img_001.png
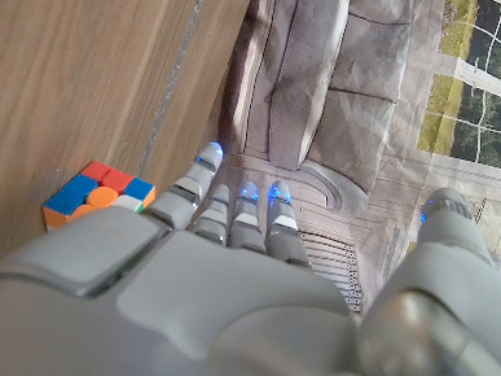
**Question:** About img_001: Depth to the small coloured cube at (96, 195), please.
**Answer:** 0.233 metres

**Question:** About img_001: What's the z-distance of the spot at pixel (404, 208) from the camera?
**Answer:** 0.609 metres

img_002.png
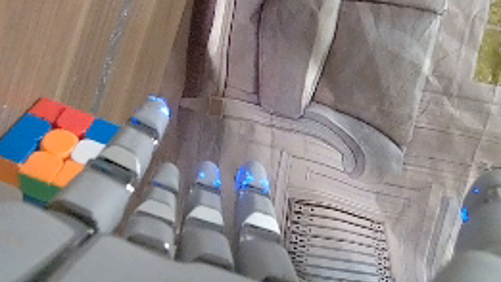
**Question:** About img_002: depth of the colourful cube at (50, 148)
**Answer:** 0.247 metres

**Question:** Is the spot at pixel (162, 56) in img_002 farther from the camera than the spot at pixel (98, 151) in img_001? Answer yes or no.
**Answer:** yes

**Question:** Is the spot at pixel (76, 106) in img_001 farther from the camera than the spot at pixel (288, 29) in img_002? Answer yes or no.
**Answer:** no

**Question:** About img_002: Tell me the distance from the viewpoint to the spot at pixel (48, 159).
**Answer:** 0.241 metres

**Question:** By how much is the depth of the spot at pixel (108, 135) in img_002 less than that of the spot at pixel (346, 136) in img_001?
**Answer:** 0.350 metres

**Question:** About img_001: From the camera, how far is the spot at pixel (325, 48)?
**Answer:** 0.632 metres

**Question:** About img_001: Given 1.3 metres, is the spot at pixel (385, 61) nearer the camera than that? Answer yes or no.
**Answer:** yes

